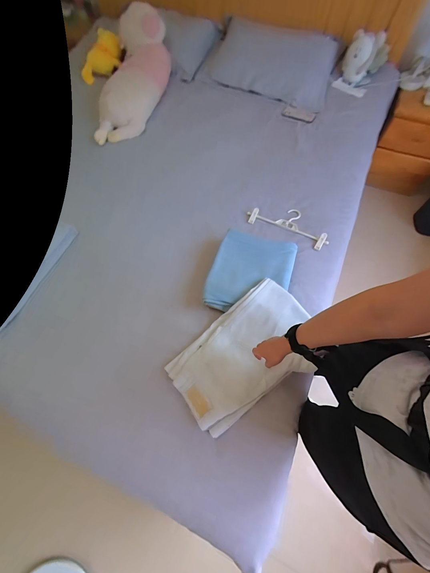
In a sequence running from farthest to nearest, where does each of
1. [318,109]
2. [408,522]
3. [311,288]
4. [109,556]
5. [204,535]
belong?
[318,109]
[109,556]
[311,288]
[204,535]
[408,522]

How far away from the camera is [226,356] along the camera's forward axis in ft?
2.259

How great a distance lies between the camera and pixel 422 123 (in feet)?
4.007

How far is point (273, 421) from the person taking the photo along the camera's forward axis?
25.01 inches

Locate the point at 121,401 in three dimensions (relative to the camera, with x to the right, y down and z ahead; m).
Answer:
(-0.291, 0.355, 0.722)

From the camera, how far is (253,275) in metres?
0.755

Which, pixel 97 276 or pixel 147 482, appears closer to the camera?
pixel 147 482

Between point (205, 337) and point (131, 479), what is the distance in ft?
1.346

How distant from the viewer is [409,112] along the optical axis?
125.2 cm

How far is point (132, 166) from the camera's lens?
119.1cm

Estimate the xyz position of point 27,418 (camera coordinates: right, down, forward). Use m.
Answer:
(-0.528, 0.370, 0.654)

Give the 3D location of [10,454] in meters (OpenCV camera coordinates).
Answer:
(-0.850, 0.699, 0.969)

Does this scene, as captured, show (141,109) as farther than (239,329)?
Yes

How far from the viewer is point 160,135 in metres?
1.150

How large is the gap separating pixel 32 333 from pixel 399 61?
2.078m

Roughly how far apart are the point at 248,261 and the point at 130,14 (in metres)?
1.269

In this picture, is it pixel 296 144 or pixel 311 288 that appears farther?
pixel 296 144

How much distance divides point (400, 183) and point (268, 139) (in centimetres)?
103.7

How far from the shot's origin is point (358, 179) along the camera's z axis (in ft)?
3.329

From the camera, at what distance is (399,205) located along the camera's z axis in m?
1.506

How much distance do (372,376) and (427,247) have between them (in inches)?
58.86

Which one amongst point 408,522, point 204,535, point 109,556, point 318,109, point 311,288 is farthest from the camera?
point 318,109

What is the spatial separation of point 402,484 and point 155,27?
1717mm
